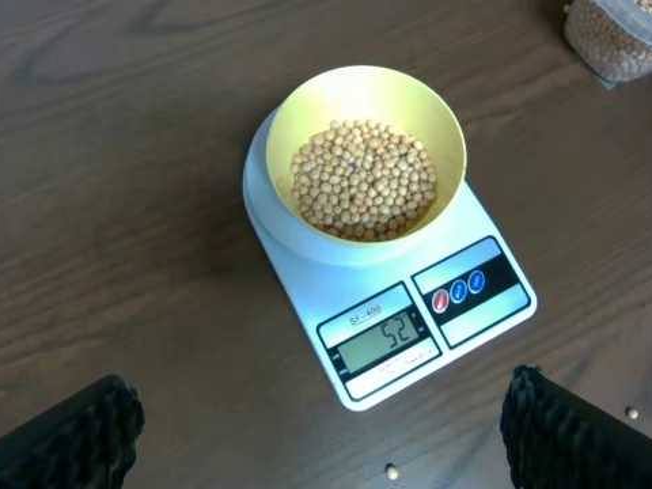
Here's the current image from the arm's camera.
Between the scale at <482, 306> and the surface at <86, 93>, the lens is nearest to the scale at <482, 306>.
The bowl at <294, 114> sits 281 millimetres from the camera.
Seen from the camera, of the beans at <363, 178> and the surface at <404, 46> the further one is the surface at <404, 46>.
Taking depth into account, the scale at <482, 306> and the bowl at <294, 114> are 179 millimetres apart.
